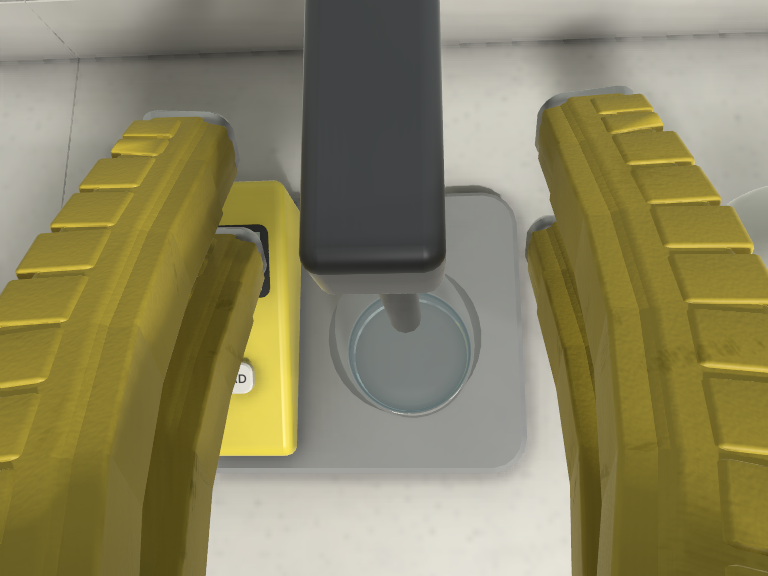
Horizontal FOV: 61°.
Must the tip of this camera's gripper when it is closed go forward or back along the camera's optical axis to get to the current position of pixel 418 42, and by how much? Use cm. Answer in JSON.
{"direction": "back", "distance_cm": 2.6}

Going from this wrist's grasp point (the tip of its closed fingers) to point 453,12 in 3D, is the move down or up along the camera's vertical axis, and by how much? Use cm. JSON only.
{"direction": "up", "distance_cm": 14.5}

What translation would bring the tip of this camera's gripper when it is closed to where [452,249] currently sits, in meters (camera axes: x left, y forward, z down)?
(-0.038, 0.233, -0.003)

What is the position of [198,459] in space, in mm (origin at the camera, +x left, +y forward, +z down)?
(32, 112, 29)

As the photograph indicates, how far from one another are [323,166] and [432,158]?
19 millimetres

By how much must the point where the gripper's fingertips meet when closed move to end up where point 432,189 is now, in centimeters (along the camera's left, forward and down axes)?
(-0.7, -3.2, 0.2)

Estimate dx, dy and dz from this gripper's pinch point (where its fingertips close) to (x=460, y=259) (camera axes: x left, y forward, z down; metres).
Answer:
(-0.043, 0.232, 0.003)

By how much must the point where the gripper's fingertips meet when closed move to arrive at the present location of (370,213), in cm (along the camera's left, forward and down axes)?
(0.3, -3.3, 0.6)

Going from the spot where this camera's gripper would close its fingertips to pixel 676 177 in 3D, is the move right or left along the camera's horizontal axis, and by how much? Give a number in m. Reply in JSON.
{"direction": "right", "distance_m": 0.045}

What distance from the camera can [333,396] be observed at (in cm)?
36.7

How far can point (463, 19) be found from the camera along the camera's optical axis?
396 millimetres

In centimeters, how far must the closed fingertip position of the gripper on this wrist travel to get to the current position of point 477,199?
24.7

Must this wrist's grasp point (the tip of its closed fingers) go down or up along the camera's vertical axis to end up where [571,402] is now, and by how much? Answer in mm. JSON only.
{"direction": "down", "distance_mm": 39}

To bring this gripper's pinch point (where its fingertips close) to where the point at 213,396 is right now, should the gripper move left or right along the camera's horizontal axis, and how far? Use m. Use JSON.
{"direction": "left", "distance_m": 0.033}

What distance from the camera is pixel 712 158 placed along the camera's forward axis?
393 millimetres

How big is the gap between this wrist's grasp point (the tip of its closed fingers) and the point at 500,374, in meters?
0.23

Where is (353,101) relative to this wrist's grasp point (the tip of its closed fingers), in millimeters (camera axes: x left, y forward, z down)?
(7, -28, -15)

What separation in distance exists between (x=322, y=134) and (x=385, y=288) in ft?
0.10

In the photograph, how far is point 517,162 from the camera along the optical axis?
40.2 centimetres

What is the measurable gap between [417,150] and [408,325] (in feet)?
0.41
